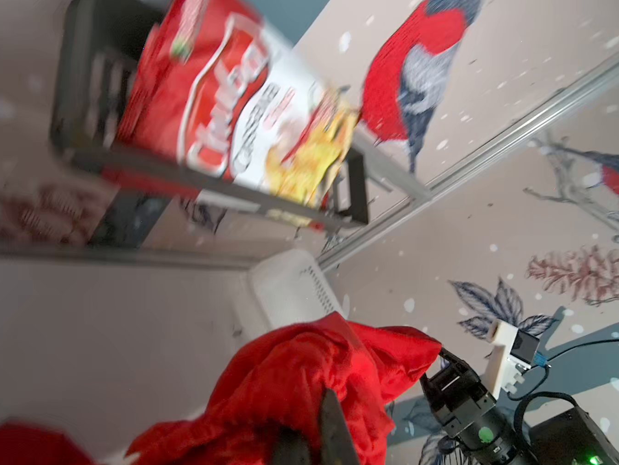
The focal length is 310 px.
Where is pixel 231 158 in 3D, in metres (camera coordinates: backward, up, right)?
(-0.299, 0.067, -0.075)

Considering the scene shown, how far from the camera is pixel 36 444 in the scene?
0.373 metres

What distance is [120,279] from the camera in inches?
21.38

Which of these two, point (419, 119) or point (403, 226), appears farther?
point (403, 226)

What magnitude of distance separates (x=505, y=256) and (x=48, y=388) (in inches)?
34.14

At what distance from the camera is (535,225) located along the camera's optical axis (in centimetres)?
69.4

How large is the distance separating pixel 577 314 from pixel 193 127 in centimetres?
78.0

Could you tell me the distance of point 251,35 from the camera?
262 mm

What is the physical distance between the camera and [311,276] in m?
0.844

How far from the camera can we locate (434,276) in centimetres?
82.1

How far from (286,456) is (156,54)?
0.881 ft

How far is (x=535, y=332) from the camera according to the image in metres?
0.672

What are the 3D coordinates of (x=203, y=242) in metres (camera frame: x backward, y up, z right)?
(-0.699, -0.021, -0.238)

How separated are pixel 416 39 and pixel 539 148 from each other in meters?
0.462

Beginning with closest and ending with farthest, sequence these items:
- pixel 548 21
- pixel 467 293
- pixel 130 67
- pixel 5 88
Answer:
pixel 130 67, pixel 5 88, pixel 548 21, pixel 467 293

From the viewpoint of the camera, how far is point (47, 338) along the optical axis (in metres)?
0.431

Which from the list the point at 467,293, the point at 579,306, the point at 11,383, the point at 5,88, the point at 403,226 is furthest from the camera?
the point at 403,226

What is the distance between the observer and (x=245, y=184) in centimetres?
31.6

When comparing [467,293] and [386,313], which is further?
[386,313]

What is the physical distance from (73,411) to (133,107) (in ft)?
1.296

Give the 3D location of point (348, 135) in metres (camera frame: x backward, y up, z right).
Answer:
(-0.389, 0.114, 0.049)

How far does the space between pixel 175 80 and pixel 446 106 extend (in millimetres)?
524

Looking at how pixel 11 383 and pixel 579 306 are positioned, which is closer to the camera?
pixel 11 383
